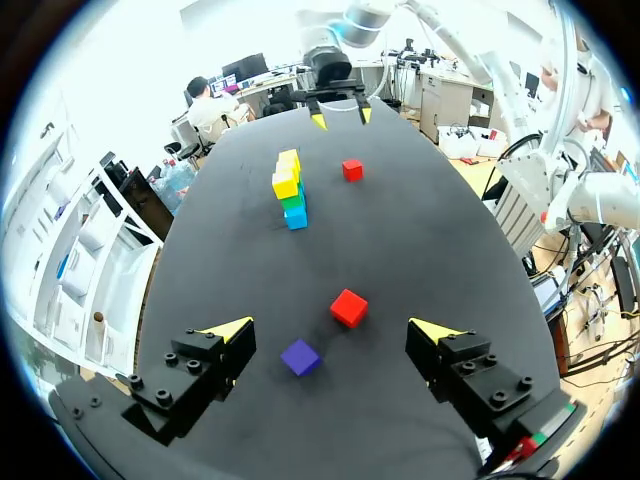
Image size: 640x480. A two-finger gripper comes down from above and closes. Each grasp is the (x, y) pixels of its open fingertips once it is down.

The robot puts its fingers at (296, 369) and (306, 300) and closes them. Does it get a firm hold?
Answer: No

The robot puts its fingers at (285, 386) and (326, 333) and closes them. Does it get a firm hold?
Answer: Yes

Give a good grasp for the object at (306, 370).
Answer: [[288, 373], [321, 343]]

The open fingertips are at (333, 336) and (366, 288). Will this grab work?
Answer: Yes

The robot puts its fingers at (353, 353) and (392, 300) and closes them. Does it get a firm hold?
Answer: No

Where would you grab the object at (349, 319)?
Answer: [[332, 300], [368, 324]]

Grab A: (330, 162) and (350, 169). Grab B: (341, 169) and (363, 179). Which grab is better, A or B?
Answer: B

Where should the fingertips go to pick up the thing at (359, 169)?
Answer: [[340, 177], [364, 169]]

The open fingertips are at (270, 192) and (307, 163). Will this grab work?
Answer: Yes

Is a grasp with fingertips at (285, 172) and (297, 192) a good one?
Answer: No

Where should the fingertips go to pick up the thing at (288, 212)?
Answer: [[270, 186], [311, 176]]

